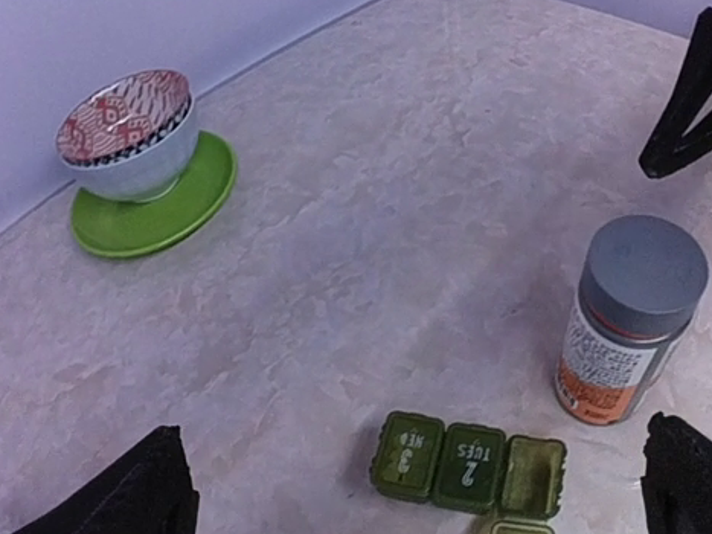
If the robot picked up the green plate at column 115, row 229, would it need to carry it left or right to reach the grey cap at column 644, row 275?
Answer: right
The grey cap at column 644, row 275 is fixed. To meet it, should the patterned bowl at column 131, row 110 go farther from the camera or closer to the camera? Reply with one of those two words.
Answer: closer
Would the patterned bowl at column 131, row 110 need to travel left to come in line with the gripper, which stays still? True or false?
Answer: false
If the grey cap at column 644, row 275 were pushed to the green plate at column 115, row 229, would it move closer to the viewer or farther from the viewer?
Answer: farther
